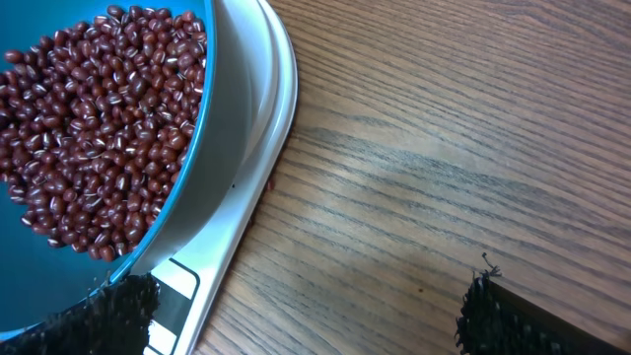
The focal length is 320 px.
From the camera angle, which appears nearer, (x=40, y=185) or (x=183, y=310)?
(x=40, y=185)

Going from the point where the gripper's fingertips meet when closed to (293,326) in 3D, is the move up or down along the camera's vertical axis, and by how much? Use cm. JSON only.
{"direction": "down", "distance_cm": 5.0}

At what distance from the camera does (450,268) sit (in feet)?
0.540

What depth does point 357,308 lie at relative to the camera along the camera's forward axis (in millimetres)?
173

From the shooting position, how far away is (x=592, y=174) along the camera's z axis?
0.506ft

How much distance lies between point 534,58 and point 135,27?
206 millimetres

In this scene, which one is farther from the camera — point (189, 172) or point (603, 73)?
point (603, 73)

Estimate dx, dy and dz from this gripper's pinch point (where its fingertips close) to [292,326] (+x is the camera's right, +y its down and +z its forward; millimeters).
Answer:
(-11, 50, 85)

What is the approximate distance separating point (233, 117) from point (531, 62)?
6.19 inches

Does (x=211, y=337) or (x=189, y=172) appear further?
(x=211, y=337)

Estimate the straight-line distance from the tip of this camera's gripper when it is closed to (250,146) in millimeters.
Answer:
90

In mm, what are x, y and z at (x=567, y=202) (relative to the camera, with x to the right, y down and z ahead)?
(125, 13, 155)

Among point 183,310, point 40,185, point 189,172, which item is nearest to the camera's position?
point 189,172

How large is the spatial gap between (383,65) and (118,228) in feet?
0.527

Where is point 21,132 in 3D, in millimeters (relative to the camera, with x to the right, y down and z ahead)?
(-148, -22, 161)

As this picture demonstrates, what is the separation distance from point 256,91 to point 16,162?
4.90 inches

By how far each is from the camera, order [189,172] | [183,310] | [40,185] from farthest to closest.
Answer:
[183,310] → [40,185] → [189,172]

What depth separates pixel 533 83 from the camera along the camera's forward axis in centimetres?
16.4

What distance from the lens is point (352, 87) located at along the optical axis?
0.609ft

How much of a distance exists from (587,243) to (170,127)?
0.207 meters

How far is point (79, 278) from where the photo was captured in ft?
0.456

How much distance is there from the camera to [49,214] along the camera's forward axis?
15.2 cm

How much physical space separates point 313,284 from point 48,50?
190 millimetres

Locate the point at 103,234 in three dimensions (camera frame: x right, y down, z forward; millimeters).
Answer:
(-97, 27, 147)

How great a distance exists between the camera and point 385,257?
172 millimetres

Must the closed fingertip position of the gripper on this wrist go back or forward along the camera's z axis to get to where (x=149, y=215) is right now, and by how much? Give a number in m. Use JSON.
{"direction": "forward", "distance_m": 0.049}

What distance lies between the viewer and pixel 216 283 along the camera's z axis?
175 millimetres
